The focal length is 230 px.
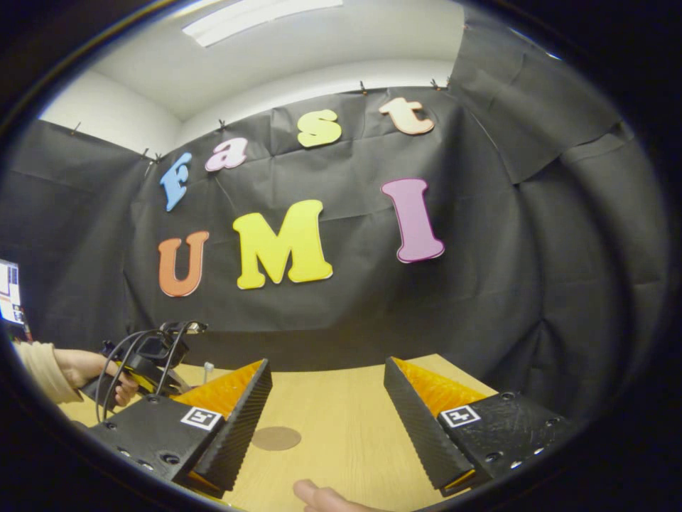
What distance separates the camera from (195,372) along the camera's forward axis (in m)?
0.630

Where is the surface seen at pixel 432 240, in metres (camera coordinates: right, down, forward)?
(0.277, -0.056, 0.651)

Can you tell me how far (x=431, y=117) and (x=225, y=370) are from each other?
1.420 metres

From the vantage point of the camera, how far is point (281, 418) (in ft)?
1.233

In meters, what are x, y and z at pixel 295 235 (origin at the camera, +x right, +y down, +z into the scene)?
(-0.157, -0.084, 0.786)

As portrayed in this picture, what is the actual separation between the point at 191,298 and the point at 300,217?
0.580 metres

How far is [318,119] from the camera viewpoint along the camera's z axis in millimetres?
919

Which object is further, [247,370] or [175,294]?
[175,294]

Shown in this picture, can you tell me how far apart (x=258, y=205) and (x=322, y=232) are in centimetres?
31.4

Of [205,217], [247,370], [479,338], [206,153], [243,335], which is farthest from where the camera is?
[206,153]

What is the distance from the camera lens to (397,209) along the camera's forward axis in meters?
0.695

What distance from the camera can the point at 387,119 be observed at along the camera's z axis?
0.827 m

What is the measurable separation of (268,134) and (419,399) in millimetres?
1227

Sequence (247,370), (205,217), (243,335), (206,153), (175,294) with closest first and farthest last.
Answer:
1. (247,370)
2. (243,335)
3. (175,294)
4. (205,217)
5. (206,153)

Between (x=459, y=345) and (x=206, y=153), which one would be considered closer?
(x=459, y=345)

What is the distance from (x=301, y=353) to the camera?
26.84 inches

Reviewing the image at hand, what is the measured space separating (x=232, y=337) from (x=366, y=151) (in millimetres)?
946

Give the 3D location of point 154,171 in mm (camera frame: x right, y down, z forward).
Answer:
(-1296, -690, 1075)

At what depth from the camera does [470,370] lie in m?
0.570

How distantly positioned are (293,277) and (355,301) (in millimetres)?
227

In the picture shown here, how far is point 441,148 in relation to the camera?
0.693 metres

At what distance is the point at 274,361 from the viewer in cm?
68.2

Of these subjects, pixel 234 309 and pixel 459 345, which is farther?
pixel 234 309
